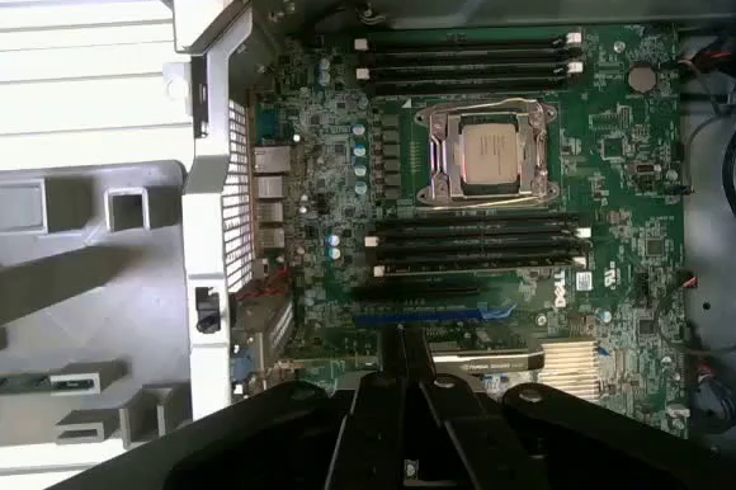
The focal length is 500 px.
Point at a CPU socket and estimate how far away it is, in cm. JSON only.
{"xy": [487, 146], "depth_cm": 35.1}
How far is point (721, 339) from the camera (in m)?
0.357
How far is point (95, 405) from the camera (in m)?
0.371
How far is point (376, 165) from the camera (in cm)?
35.7
